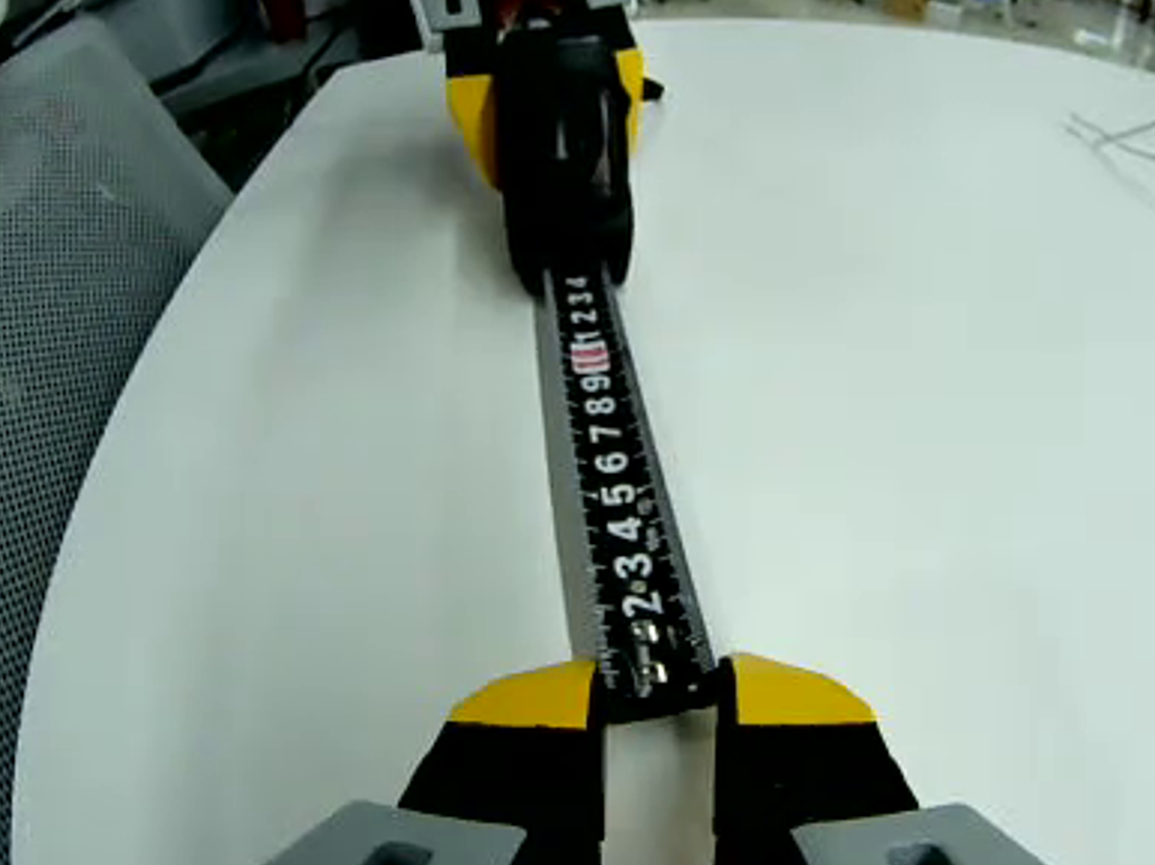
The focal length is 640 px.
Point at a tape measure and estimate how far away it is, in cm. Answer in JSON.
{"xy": [617, 534], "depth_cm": 13.9}
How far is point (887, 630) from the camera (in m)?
0.130
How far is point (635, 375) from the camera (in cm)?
18.1
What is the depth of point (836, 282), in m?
0.230
